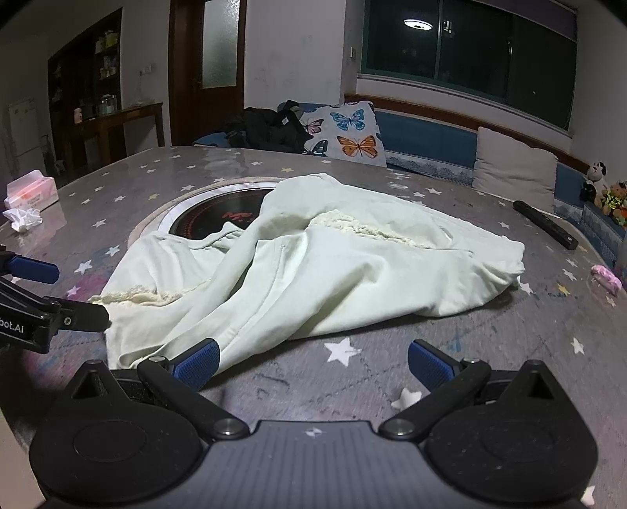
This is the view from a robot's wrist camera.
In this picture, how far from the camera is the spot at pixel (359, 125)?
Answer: approximately 61.1 in
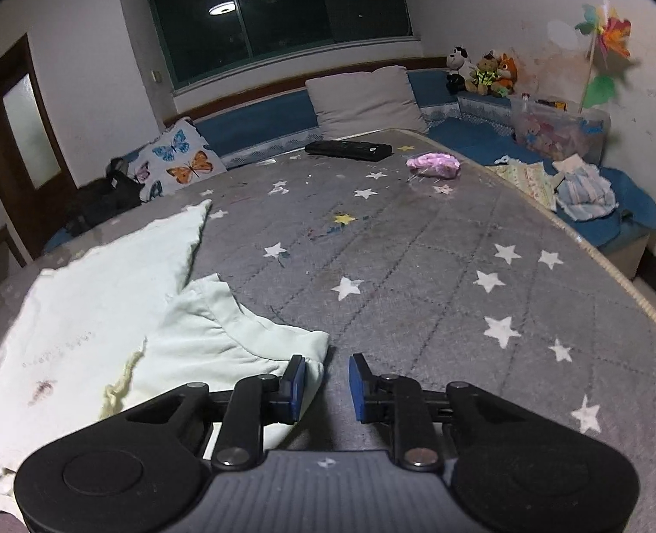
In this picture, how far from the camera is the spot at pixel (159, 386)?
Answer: approximately 6.7 in
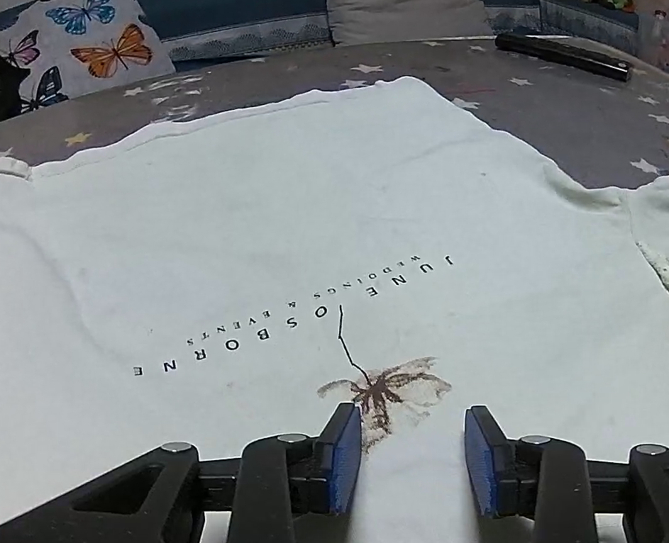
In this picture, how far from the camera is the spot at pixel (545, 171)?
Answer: approximately 11.4 in
